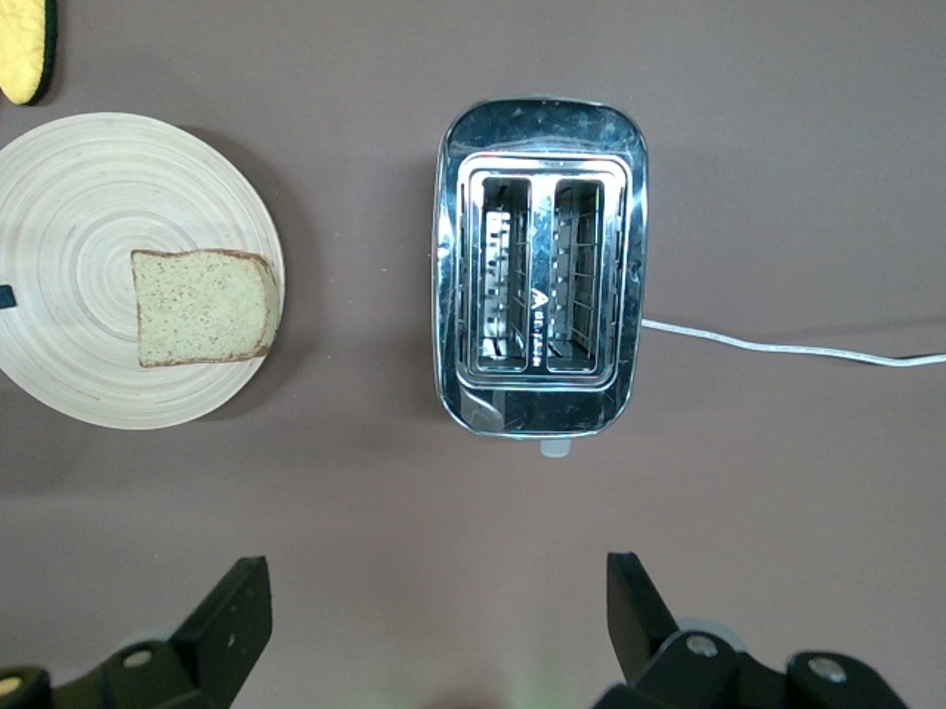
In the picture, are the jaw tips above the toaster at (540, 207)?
no
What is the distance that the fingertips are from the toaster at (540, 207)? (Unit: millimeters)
302
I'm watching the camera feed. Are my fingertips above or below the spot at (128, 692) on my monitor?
above
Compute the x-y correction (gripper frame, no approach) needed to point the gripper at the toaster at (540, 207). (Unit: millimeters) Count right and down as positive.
(59, -137)
